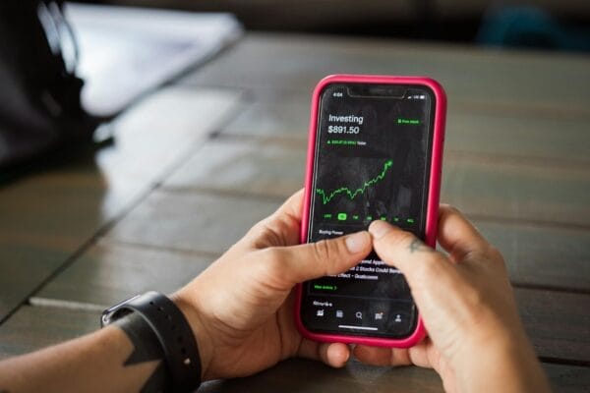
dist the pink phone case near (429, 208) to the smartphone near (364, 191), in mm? Roughly 39 millimetres.
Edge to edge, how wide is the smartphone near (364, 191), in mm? Roughly 75 millimetres.
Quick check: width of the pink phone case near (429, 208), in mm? Roughly 74 millimetres.
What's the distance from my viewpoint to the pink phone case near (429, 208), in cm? Roughly 65.8 centimetres.
